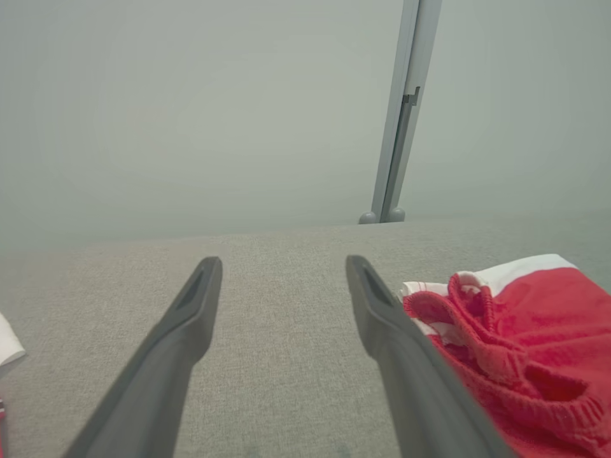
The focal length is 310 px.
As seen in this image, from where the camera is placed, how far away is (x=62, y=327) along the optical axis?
9.11 inches

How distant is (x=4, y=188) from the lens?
520 millimetres

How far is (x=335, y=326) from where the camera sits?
242 millimetres

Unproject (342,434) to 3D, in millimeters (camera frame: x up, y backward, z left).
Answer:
(-117, -171, -21)

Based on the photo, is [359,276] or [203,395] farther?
[203,395]

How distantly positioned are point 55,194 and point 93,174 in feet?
0.277

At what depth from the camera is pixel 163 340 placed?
67 millimetres

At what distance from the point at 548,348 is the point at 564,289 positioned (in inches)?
2.72

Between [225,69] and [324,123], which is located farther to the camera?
[324,123]

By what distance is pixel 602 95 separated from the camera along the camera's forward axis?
2.301 feet

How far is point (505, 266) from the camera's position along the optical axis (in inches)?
10.47

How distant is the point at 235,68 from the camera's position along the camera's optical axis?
53.2 cm

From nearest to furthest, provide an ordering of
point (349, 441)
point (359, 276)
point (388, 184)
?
point (359, 276), point (349, 441), point (388, 184)

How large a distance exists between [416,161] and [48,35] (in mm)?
698

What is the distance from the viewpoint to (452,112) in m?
0.666

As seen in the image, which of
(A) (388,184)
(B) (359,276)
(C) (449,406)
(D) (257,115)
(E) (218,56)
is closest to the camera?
(C) (449,406)

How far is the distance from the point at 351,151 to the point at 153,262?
460mm

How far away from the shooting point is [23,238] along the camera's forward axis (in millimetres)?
568

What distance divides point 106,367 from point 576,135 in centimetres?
99.0

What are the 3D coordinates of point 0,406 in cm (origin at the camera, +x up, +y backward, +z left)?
(-10.7, -16.7, 18.5)

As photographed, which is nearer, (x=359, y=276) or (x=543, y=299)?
(x=359, y=276)

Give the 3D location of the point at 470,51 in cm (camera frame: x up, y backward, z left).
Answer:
(33.8, -61.3, -31.4)

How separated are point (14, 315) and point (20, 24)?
452 millimetres
